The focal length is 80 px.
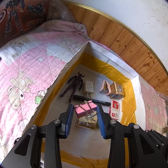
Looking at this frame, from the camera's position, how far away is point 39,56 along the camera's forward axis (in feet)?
0.916

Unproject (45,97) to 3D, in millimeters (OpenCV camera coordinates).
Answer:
(-54, 18, 101)

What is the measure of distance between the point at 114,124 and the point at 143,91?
53.2 centimetres

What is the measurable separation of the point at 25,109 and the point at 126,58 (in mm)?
657

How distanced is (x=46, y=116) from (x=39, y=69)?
16.4 cm

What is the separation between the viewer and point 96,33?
19.12 inches

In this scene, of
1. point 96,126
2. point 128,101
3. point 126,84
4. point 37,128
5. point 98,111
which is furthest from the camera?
point 126,84

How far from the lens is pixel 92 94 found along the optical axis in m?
0.276

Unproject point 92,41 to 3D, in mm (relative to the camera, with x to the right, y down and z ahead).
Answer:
(62, -311, 523)

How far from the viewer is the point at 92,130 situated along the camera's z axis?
0.678 ft

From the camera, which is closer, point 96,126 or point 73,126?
point 73,126

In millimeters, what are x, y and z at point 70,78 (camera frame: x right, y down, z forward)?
(-47, -21, 276)

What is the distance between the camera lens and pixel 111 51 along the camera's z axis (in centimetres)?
52.6

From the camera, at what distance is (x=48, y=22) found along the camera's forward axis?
37.7cm

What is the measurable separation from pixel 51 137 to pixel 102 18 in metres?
0.602

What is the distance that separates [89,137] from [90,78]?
8.36 inches

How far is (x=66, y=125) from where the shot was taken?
7.4cm

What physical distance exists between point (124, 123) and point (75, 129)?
0.150 metres

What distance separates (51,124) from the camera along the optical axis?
0.236 ft

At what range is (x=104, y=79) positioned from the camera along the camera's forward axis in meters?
0.307

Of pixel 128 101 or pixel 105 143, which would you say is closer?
pixel 105 143

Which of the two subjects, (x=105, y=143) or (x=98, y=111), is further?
(x=105, y=143)

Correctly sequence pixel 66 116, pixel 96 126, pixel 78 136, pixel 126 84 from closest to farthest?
pixel 66 116 → pixel 78 136 → pixel 96 126 → pixel 126 84
